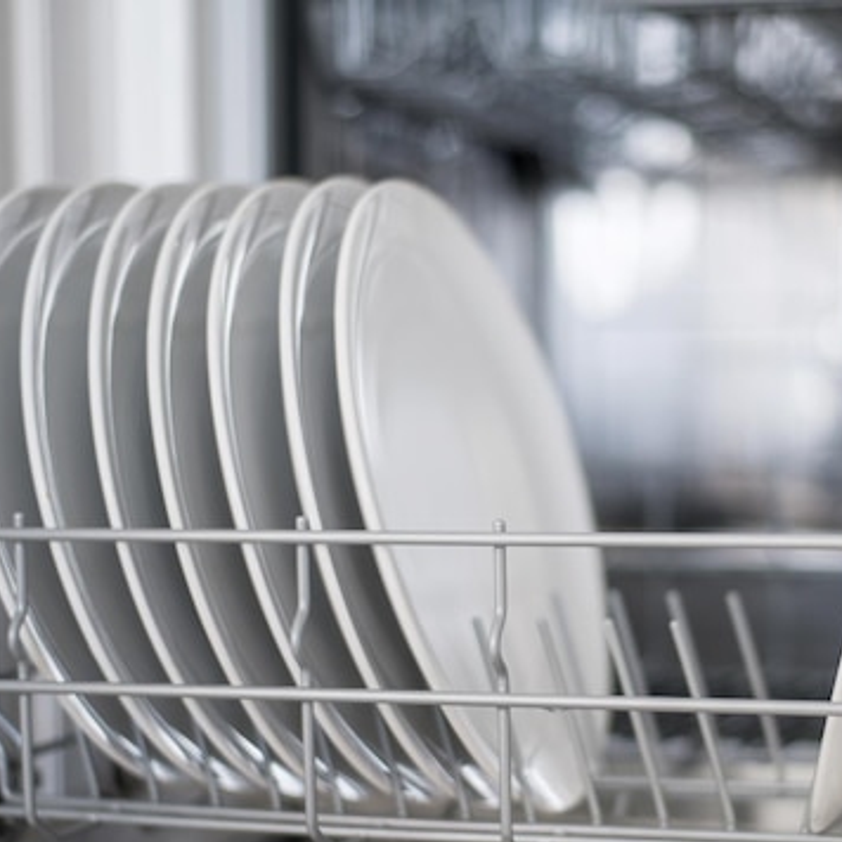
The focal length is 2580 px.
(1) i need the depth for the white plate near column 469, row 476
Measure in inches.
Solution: Approximately 38.3 in
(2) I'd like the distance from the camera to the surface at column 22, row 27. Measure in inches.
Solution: Approximately 38.3 in
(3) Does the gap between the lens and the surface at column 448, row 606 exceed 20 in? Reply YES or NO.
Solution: YES
